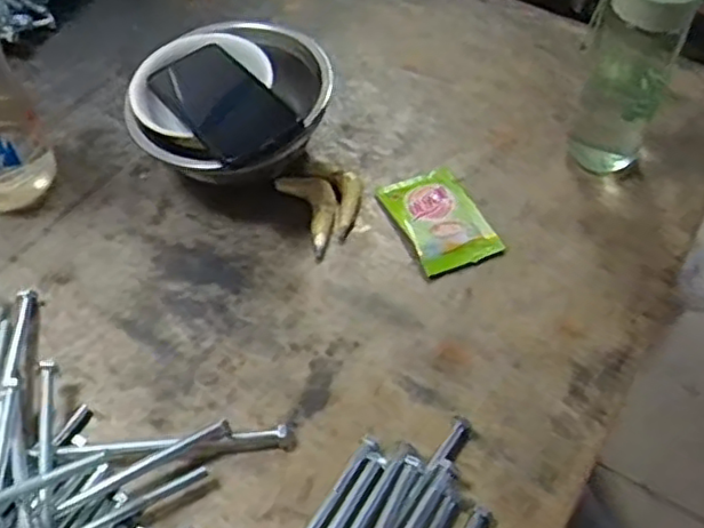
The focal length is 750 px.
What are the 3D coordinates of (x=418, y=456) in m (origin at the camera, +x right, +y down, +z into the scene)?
(0.048, 0.139, 0.542)

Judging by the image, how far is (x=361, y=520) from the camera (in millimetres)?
529

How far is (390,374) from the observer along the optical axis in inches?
23.62

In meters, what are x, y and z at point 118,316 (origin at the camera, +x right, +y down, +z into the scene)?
(-0.196, 0.044, 0.632)

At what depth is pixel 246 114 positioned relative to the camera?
0.662 meters

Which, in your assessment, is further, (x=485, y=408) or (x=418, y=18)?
(x=418, y=18)

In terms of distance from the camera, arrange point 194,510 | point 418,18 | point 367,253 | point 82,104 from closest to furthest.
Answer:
point 194,510 → point 367,253 → point 82,104 → point 418,18

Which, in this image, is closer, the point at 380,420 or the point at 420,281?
the point at 380,420

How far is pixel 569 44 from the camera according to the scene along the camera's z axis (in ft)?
2.754

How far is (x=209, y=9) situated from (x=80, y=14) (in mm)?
154

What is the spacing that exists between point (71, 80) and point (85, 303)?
0.990 ft

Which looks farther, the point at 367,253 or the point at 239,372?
the point at 367,253

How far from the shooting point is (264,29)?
2.351ft

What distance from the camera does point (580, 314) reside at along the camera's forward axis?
2.073ft

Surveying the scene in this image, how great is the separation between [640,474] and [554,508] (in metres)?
0.852

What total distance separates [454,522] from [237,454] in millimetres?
164

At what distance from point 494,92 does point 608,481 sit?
0.784 meters

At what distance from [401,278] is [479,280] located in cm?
6.7

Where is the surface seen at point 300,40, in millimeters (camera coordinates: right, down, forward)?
(-49, -210, 707)

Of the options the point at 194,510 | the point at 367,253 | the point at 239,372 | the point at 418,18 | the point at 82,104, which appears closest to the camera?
the point at 194,510

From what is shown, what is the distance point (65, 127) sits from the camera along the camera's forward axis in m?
0.747

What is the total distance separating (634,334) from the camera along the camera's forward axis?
62.1 centimetres

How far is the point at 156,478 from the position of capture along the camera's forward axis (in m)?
0.545
